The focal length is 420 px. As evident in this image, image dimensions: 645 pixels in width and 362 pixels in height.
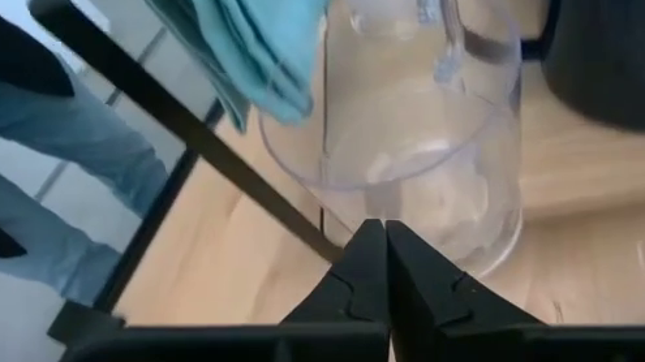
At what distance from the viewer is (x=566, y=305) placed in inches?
6.85

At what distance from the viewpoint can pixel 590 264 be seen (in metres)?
0.18

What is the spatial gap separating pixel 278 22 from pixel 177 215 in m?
0.20

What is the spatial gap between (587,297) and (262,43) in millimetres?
165

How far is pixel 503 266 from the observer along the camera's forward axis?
19.2 cm

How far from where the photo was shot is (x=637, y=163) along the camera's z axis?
152 mm

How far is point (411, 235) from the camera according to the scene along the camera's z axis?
9.4 cm

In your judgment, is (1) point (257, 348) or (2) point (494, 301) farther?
(2) point (494, 301)

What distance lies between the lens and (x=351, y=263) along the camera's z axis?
3.13 inches

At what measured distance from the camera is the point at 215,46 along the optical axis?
130 millimetres

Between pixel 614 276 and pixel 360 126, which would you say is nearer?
pixel 614 276

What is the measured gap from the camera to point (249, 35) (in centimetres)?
13.3

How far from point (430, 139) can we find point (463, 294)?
0.16 m

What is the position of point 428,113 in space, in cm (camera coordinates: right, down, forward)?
(5.5, -3.5, 21.7)

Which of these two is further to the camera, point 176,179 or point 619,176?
point 176,179

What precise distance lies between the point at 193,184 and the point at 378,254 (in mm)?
253

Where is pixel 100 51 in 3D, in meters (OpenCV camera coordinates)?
(-0.052, -0.030, 0.101)

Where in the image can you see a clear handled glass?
[408, 123]
